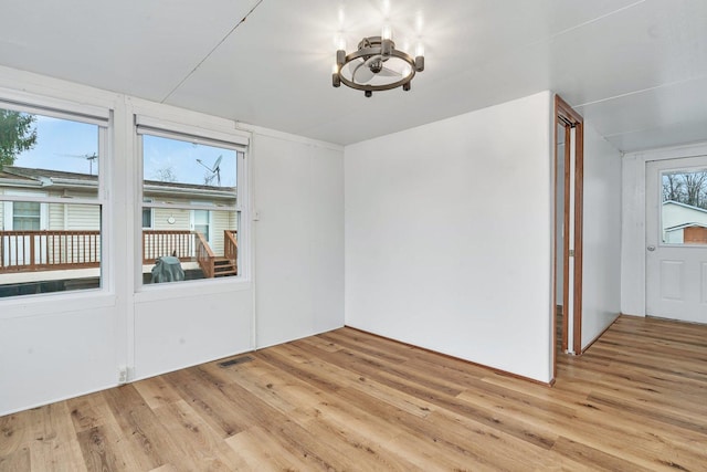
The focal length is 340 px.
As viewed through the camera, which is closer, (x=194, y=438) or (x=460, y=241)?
(x=194, y=438)

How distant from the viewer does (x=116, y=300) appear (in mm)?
2865

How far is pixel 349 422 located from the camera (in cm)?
233

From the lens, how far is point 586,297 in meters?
3.60

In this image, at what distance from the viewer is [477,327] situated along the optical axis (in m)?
3.26

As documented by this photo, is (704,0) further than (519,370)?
No

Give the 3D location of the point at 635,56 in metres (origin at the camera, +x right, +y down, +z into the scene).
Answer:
(1.85, -1.17, 2.23)

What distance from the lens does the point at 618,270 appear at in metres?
4.88

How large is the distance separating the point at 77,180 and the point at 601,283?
5490 mm

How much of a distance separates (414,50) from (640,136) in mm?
3672

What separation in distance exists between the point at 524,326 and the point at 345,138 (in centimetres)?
288

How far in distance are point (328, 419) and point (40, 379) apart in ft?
7.12

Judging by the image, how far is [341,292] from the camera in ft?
15.3

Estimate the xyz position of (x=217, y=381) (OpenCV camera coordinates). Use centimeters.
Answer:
(-118, 126, 296)

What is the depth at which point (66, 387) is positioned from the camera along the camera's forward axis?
8.66ft

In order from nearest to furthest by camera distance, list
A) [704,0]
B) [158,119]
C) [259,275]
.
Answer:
[704,0] → [158,119] → [259,275]

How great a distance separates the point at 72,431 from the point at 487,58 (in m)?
3.68

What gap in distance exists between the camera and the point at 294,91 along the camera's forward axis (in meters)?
2.85

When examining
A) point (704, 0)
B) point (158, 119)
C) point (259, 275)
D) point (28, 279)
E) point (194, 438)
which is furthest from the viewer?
point (259, 275)

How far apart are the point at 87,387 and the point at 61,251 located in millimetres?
1108

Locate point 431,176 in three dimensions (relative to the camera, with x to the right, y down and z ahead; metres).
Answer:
(0.84, -0.64, 3.66)

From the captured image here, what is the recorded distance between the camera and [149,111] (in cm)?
304
